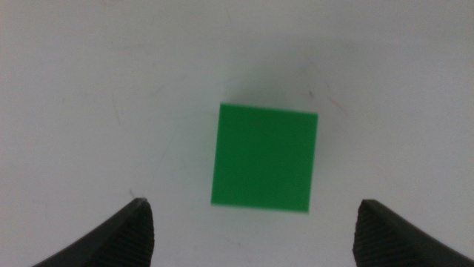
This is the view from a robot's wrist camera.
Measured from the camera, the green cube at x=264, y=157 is 16.7 cm away.
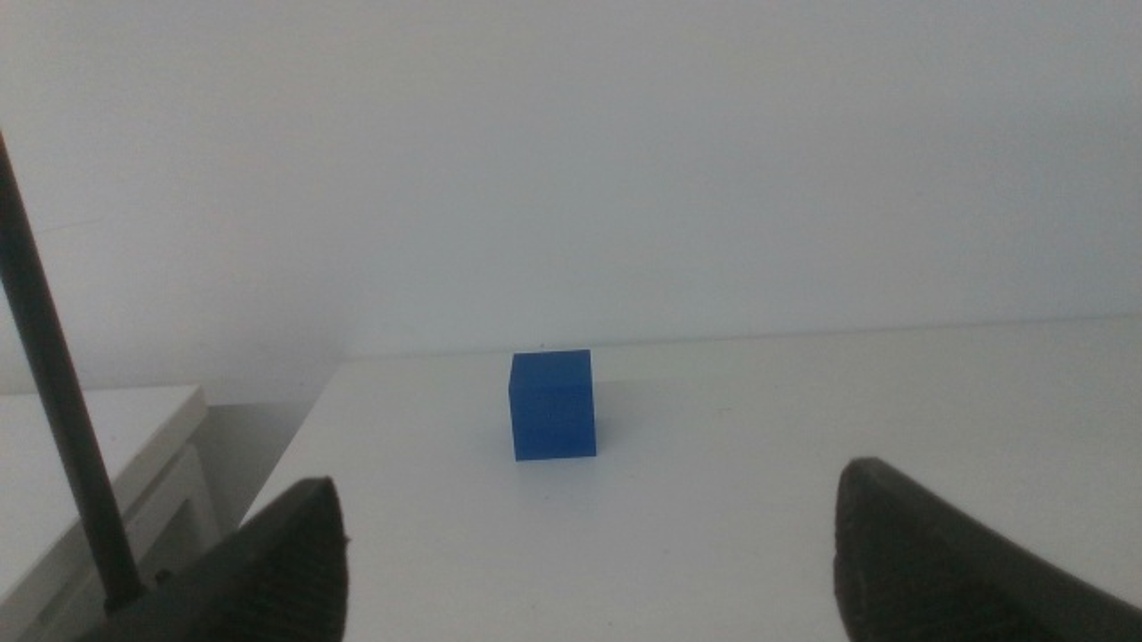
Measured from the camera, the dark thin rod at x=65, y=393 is 40.4 cm away.
